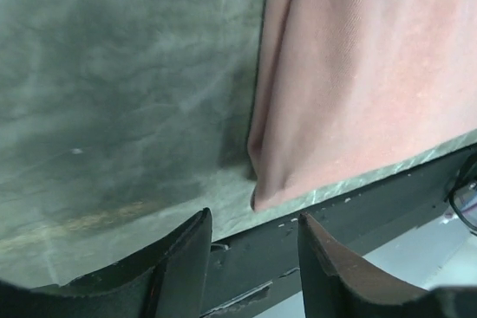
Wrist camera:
finger-to-pink cloth located at (387, 63) gap: 8.7 centimetres
